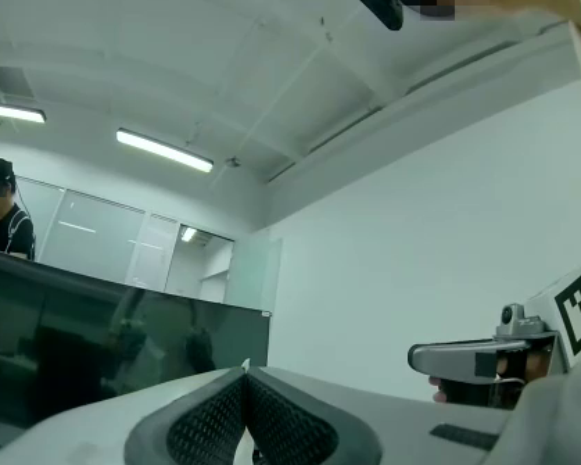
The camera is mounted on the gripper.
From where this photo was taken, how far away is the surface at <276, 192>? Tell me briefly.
The surface at <276, 192> appears at a camera distance of 373.9 cm.
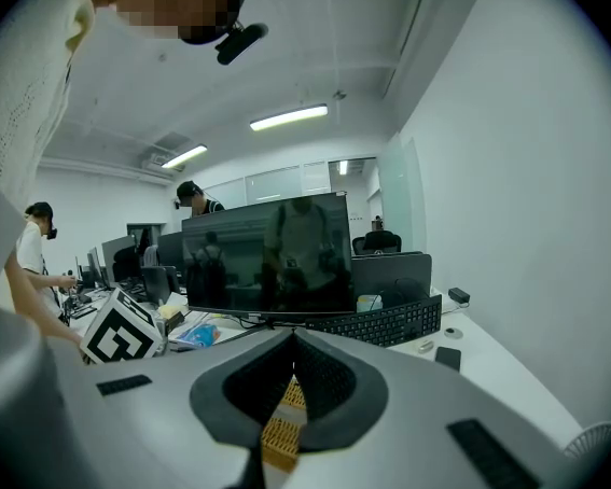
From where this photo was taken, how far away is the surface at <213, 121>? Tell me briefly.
The surface at <213, 121> appears at a camera distance of 251.5 cm.
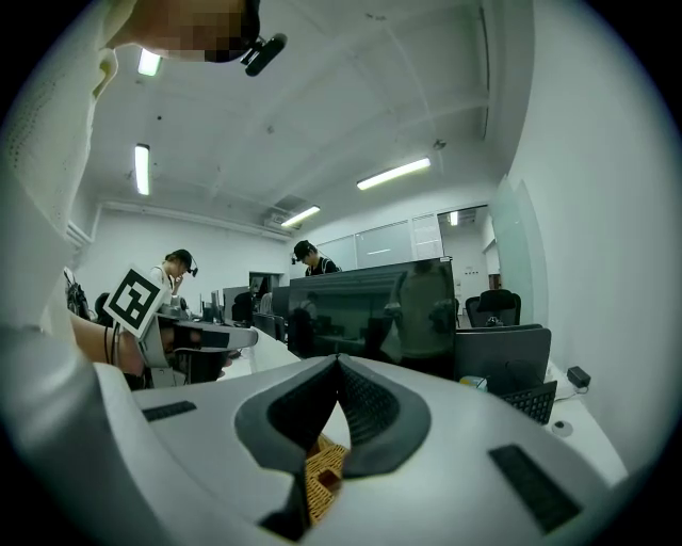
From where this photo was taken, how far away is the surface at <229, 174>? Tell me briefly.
The surface at <229, 174> appears at a camera distance of 254.5 cm.
